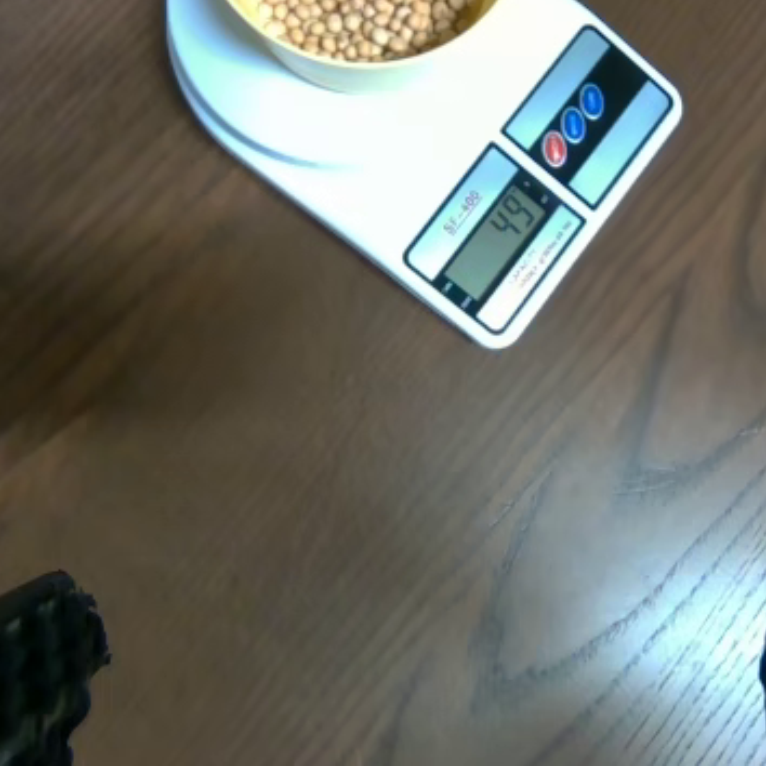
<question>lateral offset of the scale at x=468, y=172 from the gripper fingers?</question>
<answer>Close to 0.013 m to the right.</answer>
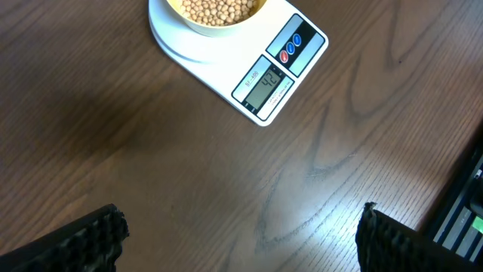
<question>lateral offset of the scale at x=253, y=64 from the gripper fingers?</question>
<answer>Close to 0.013 m to the right.</answer>
